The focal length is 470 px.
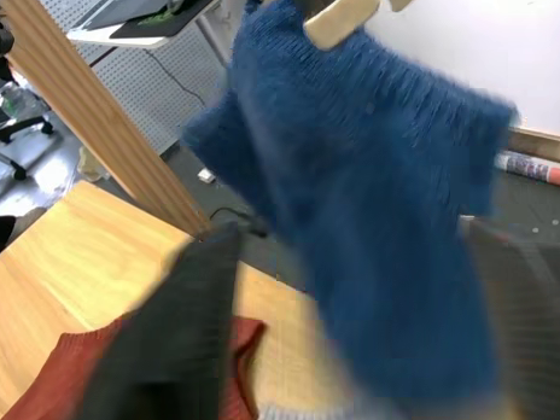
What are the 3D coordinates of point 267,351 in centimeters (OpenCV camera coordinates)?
(-0.7, 8.3, 28.5)

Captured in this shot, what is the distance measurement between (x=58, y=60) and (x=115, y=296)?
20.5cm

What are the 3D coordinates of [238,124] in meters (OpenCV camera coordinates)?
(-0.015, -0.032, 0.180)

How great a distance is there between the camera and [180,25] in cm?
94.0

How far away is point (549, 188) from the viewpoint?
102.4cm

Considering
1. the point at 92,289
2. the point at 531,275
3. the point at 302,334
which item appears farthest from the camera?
the point at 92,289

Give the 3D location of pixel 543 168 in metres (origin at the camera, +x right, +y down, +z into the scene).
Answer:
(0.592, -0.093, 1.018)

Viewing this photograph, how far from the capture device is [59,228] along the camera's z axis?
0.498 m

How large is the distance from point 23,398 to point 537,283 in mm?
362

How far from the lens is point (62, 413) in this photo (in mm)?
313

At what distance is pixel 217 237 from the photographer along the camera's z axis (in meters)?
0.100

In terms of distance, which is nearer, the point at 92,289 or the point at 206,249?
the point at 206,249

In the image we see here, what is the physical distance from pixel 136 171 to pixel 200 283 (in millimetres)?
415

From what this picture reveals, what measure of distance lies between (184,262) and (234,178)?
4.05 inches

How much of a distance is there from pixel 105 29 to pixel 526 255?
1222 millimetres

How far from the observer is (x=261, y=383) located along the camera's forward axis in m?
0.272

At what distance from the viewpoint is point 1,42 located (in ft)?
0.442

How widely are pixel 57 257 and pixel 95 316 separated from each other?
112 mm

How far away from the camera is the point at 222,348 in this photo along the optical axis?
0.085 m

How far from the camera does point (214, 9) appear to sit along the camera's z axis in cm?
100.1

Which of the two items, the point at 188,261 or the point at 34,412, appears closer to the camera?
the point at 188,261

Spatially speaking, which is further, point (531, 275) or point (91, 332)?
point (91, 332)

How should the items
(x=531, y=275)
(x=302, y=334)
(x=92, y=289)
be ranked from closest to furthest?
(x=531, y=275)
(x=302, y=334)
(x=92, y=289)
